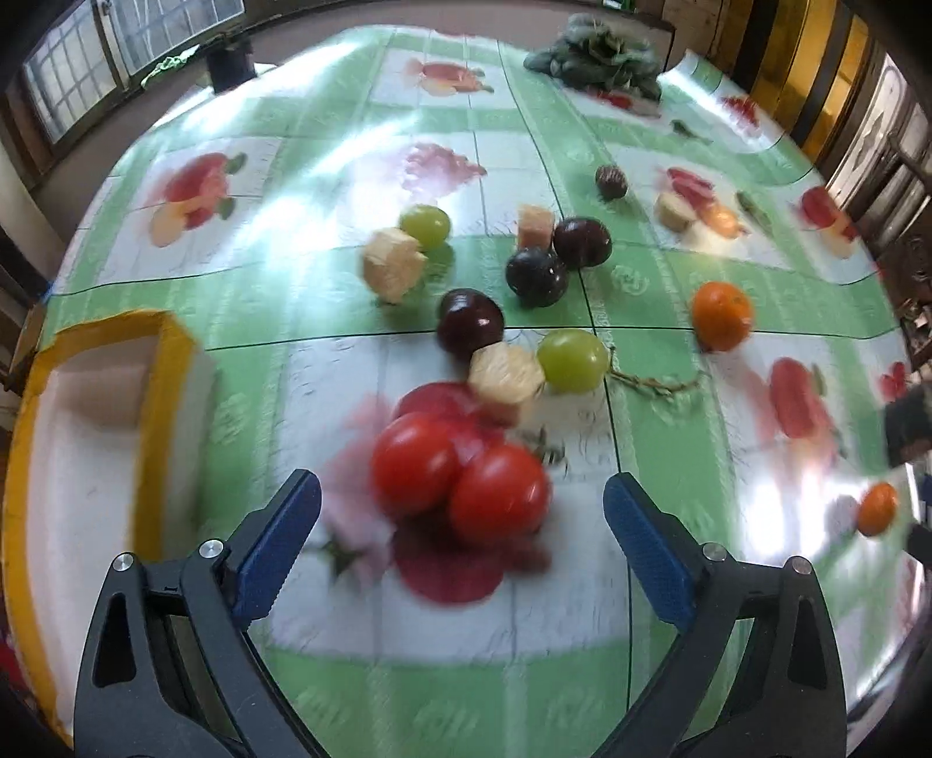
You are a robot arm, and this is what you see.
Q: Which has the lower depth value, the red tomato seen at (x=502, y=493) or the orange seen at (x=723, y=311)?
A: the red tomato
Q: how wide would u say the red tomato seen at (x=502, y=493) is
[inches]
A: approximately 1.3 in
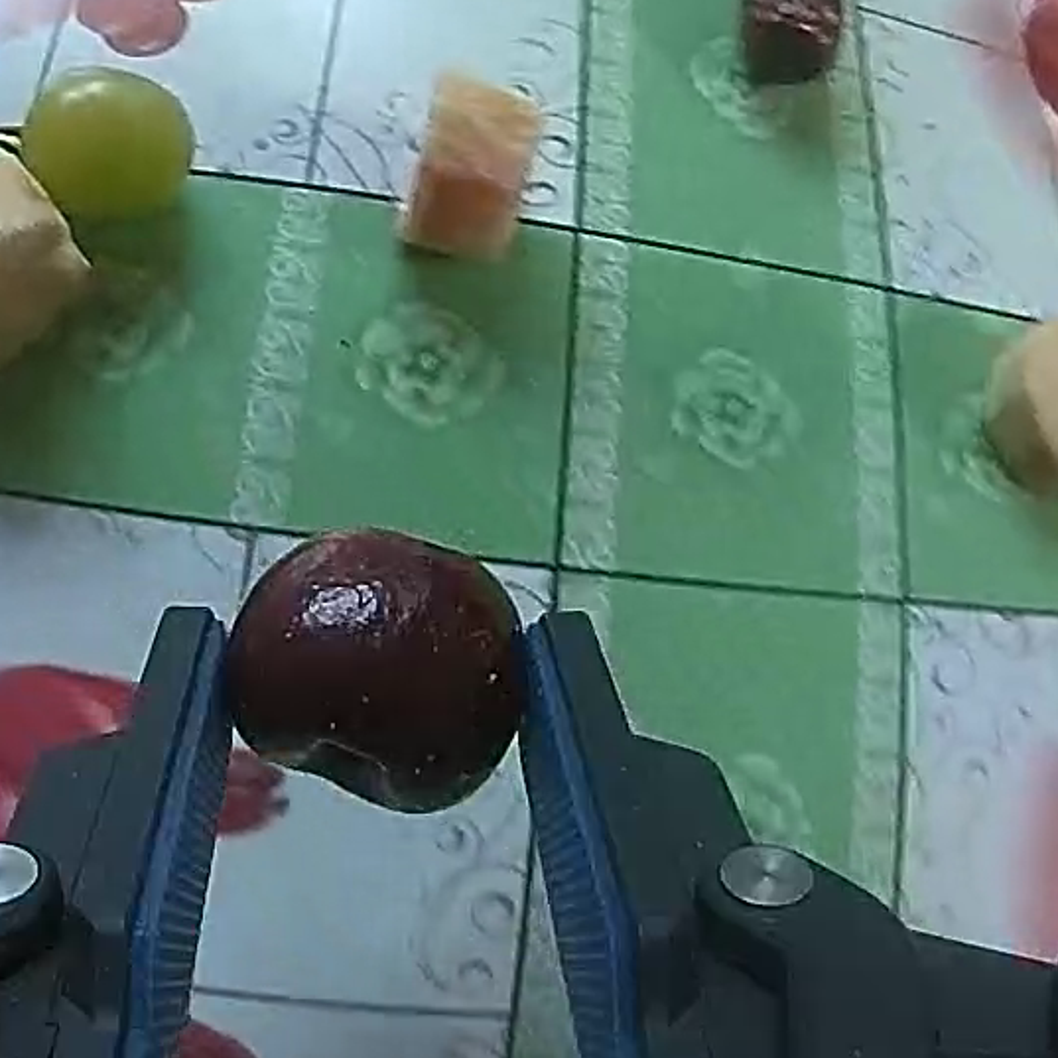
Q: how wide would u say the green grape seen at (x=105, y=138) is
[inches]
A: approximately 1.1 in
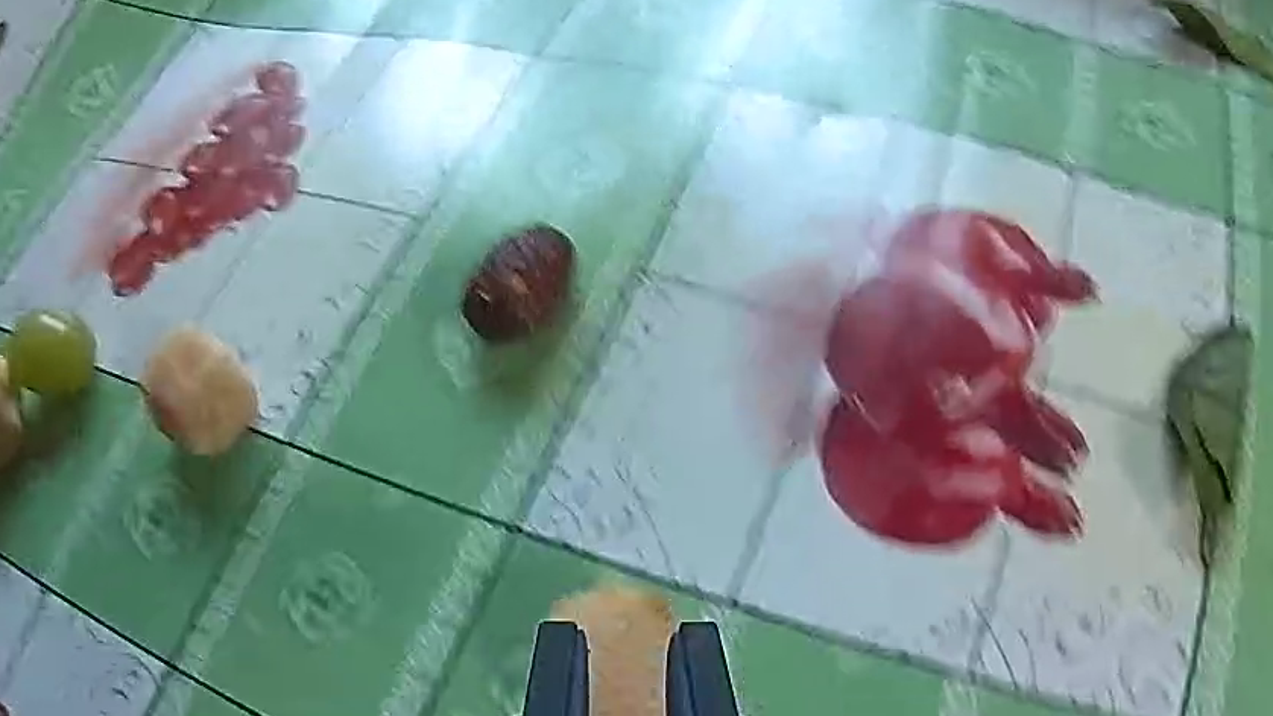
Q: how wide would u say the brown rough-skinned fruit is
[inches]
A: approximately 0.8 in
